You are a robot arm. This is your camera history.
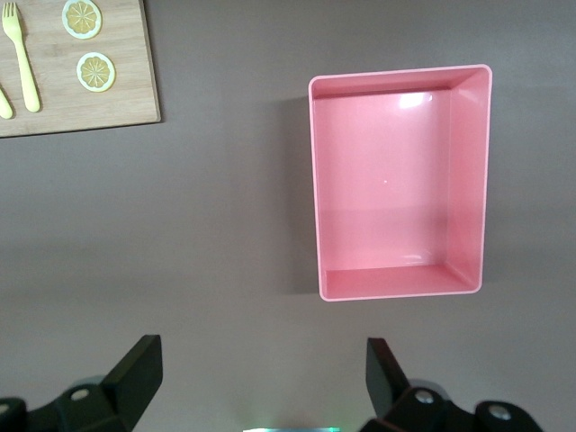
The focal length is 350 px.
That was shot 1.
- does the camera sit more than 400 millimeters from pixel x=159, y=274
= yes
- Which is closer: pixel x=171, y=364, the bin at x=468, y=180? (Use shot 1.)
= bin at x=468, y=180
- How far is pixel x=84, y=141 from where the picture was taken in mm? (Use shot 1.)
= 583
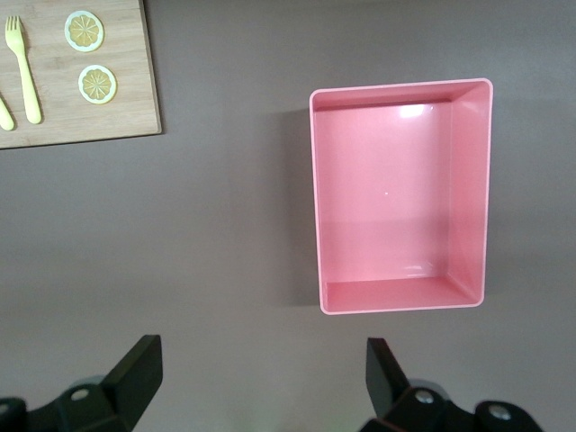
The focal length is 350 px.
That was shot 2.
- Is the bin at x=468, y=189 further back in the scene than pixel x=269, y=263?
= no
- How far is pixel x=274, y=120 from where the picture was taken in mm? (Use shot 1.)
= 572
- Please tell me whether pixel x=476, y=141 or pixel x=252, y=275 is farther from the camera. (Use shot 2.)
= pixel x=252, y=275
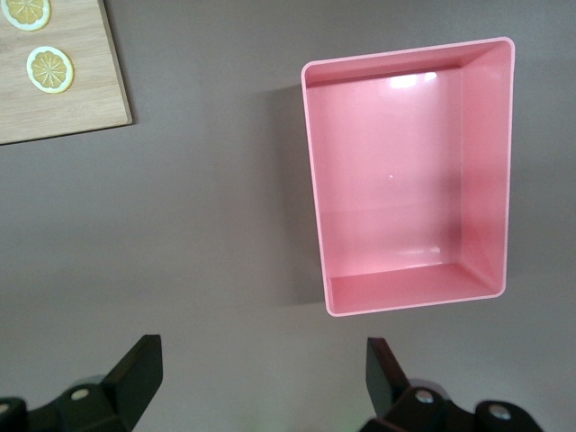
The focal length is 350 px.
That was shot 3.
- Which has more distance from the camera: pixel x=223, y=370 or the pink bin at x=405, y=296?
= pixel x=223, y=370
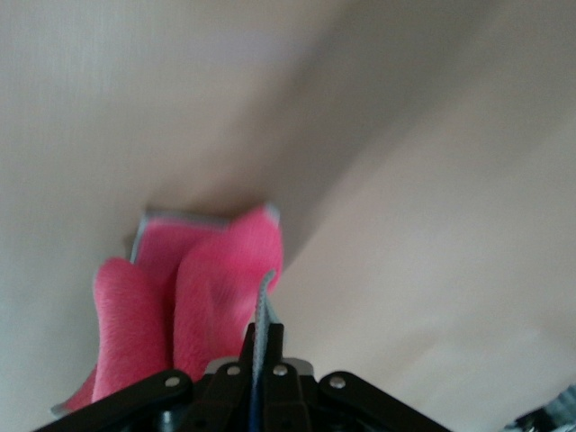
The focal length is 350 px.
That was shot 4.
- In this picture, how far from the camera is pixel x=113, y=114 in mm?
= 206
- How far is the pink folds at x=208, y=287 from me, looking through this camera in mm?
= 189
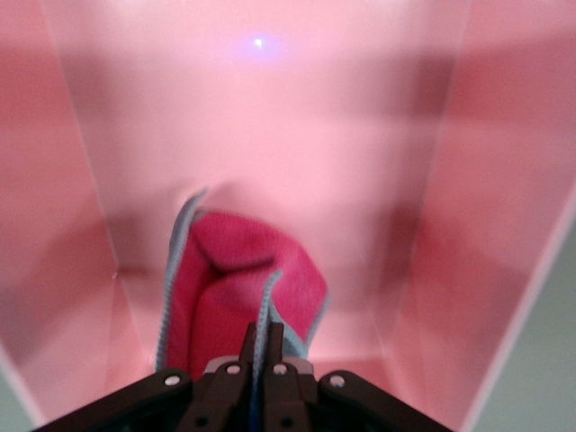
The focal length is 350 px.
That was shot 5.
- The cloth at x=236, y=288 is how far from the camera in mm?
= 191
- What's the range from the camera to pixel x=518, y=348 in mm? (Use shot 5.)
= 328
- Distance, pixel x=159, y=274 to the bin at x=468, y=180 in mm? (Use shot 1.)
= 544
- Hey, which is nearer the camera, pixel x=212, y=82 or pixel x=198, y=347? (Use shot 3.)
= pixel x=212, y=82
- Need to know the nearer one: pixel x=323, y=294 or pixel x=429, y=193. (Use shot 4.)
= pixel x=429, y=193
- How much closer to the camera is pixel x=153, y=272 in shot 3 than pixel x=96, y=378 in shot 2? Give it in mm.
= 105
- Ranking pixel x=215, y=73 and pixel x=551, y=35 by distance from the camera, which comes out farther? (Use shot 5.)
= pixel x=215, y=73
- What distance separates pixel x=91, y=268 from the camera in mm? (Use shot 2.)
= 622
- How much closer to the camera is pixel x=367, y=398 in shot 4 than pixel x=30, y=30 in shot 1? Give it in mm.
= 436
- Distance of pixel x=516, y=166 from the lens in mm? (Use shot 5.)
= 161
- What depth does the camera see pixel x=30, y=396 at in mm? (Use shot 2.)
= 673
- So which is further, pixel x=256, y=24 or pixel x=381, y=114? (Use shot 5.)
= pixel x=381, y=114
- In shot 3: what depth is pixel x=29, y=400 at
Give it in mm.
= 610
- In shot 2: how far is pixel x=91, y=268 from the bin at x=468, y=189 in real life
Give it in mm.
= 651
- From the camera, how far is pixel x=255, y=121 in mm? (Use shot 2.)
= 570
